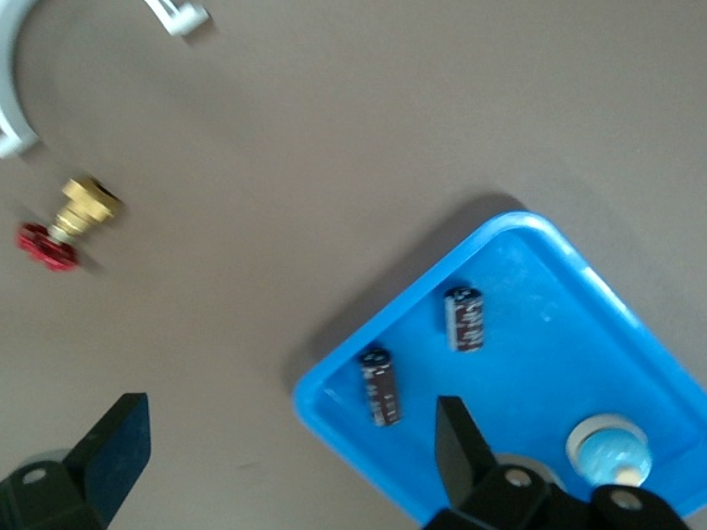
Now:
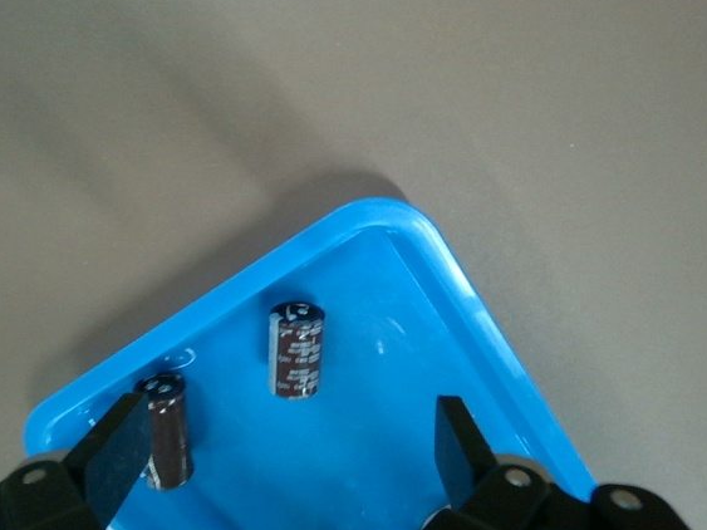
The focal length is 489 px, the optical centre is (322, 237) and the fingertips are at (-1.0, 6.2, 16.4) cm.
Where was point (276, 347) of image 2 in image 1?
[454, 318]
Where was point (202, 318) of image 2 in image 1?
[397, 312]
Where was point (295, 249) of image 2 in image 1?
[456, 256]
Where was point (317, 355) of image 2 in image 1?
[482, 320]
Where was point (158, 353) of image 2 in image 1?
[370, 339]
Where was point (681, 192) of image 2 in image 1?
out of view
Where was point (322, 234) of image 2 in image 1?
[477, 241]
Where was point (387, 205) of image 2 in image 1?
[517, 215]
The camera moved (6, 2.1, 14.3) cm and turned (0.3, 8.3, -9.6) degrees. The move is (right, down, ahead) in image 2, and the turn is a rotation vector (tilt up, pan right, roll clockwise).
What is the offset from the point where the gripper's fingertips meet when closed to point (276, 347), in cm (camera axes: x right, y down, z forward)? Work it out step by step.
Same point in image 1: (454, 318)
Lens distortion: small
Without the rotation = (454, 318) rotated by (-0.3, -8.3, 9.6) degrees = (366, 333)
Shift in x = 366 − 276 = 90 px
Pixels from centre = 366 − 322 = 44 px
Depth = (focal length × move right − pixels from centre × move ahead) ÷ shift = (489 × 6 − 44 × 14.3) ÷ 90 = (2934 − 629.2) ÷ 90 = 2304.8 ÷ 90 = 25.6 cm
Right of the camera = (x − centre x) × depth ÷ focal length = (276 − 322) × 25.6 ÷ 489 = -2.4 cm
Down from the camera = (y − centre y) × depth ÷ focal length = (347 − 237) × 25.6 ÷ 489 = 5.8 cm
From the fingertips = (right, down, depth) − fingertips = (-2.4, 5.8, 25.6) − (-1.0, 6.2, 16.4) = (-1.4, -0.4, 9.2) cm
Between the fingers? no
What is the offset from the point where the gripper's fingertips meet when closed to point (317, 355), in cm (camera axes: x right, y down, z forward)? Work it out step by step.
Same point in image 1: (482, 320)
Lens distortion: small
Without the rotation = (482, 320) rotated by (-0.3, -8.3, 9.6) degrees = (392, 339)
Shift in x = 392 − 317 = 75 px
Pixels from centre = 392 − 322 = 70 px
Depth = (focal length × move right − pixels from centre × move ahead) ÷ shift = (489 × 6 − 70 × 14.3) ÷ 75 = (2934 − 1001) ÷ 75 = 1933 ÷ 75 = 25.8 cm
Right of the camera = (x − centre x) × depth ÷ focal length = (317 − 322) × 25.8 ÷ 489 = -0.3 cm
Down from the camera = (y − centre y) × depth ÷ focal length = (355 − 237) × 25.8 ÷ 489 = 6.2 cm
From the fingertips = (right, down, depth) − fingertips = (-0.3, 6.2, 25.8) − (-1.0, 6.2, 16.4) = (0.7, 0.0, 9.4) cm
Between the fingers? no
